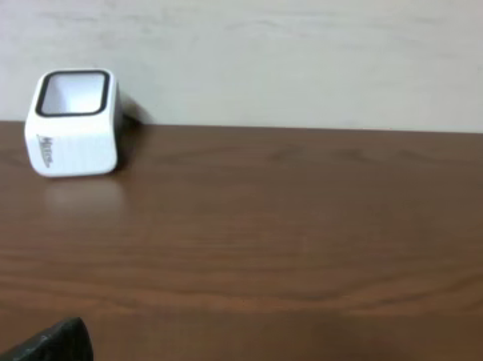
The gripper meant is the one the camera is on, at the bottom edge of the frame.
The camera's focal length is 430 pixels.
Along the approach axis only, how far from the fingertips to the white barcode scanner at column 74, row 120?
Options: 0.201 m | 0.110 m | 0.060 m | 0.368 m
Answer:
0.368 m
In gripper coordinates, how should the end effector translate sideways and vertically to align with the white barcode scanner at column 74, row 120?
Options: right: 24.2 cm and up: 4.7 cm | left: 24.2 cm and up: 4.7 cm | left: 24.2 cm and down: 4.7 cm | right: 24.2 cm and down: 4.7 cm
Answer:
left: 24.2 cm and down: 4.7 cm
